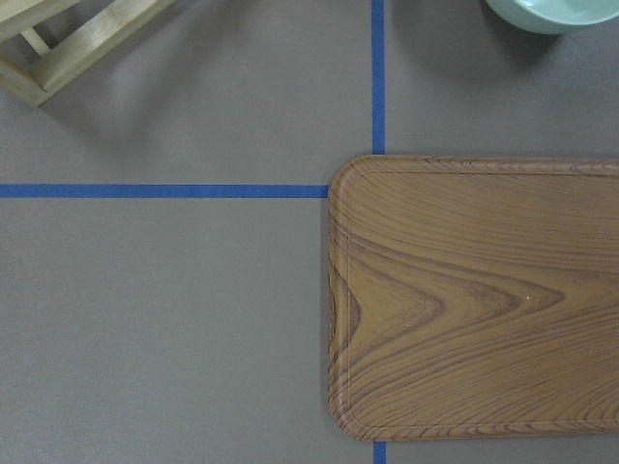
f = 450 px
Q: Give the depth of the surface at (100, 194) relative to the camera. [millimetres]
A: 335 millimetres
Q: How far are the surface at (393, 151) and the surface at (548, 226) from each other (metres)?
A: 0.134 metres
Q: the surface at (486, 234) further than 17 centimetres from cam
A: Yes
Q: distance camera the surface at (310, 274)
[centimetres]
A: 34.4 centimetres
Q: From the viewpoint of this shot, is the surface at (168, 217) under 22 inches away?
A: Yes
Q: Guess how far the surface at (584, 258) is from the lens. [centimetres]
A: 34.9 centimetres
